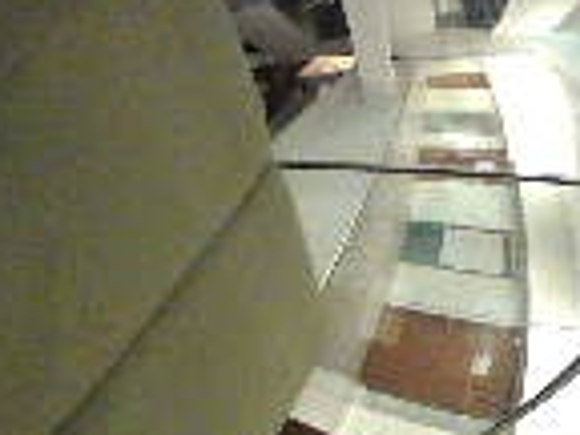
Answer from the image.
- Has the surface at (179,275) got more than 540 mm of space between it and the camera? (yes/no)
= No
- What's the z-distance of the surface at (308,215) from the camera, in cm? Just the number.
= 280.5
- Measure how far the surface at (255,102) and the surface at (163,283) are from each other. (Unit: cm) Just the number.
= 27.5
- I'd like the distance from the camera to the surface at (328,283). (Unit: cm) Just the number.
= 224.7
